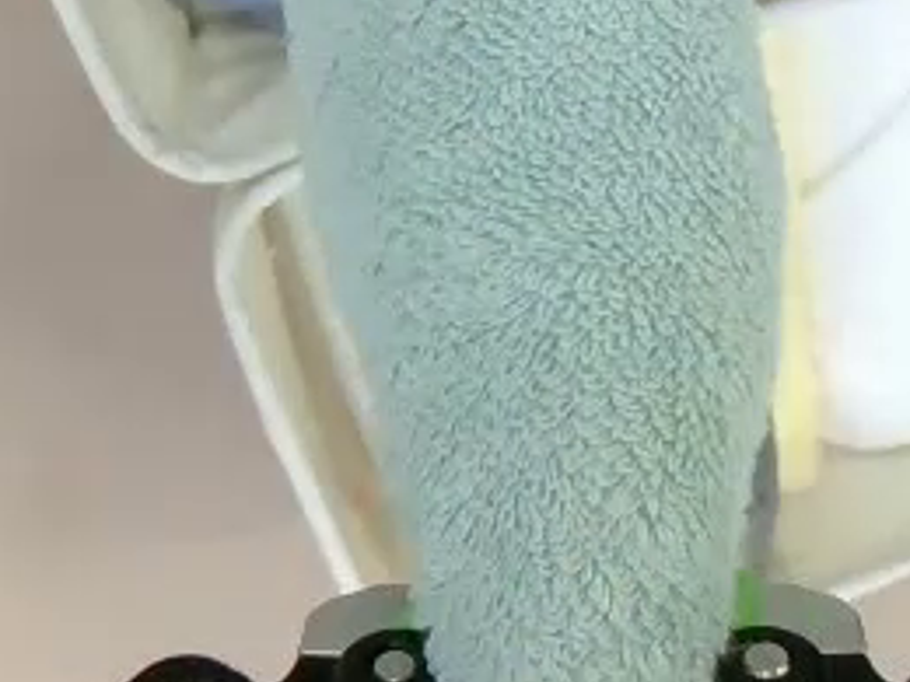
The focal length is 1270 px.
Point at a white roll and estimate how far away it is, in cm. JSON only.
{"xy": [894, 54], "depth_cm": 42.2}
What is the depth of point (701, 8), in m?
0.13
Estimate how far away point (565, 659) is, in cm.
9.9
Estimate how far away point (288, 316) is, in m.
0.38
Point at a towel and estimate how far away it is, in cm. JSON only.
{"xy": [537, 134], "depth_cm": 11.6}
